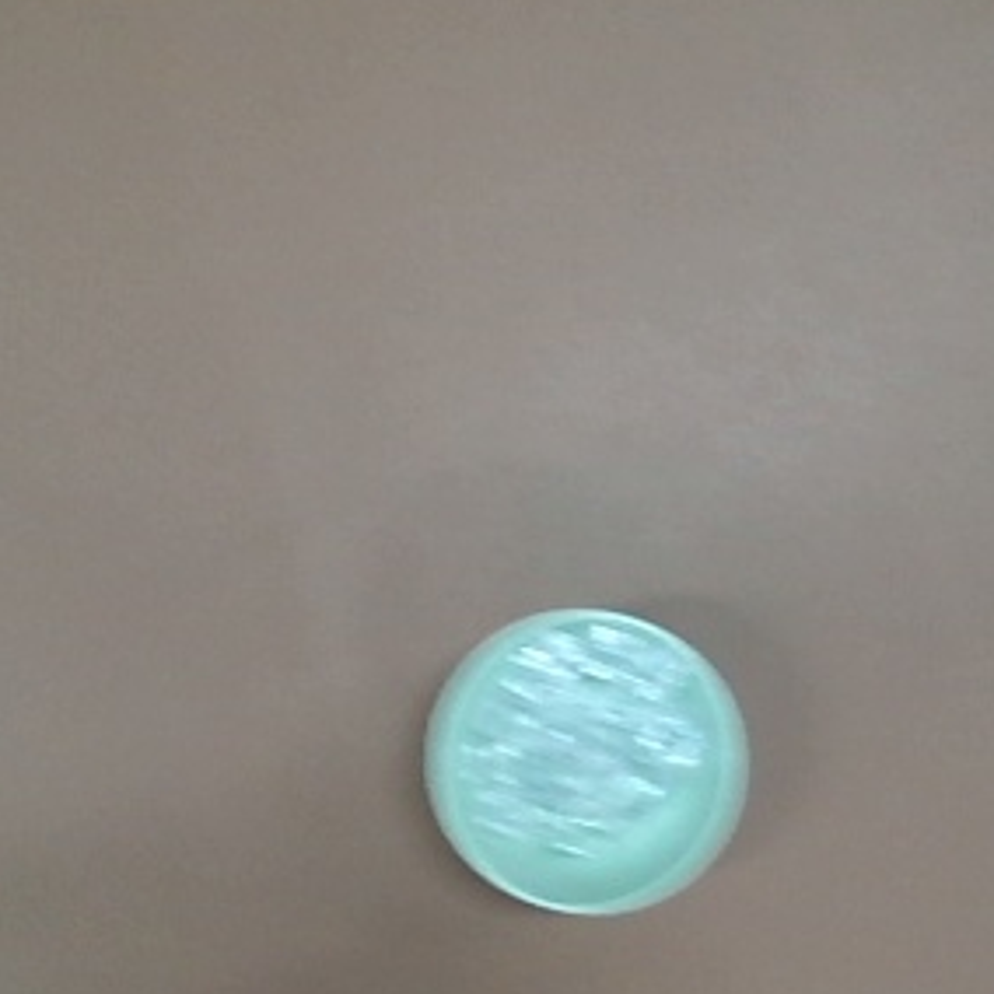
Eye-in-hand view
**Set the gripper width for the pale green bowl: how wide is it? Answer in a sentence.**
The real width of the pale green bowl is roughly 14.5 centimeters.

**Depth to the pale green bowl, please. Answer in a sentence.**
The camera depth at the pale green bowl is 62.9 centimeters.

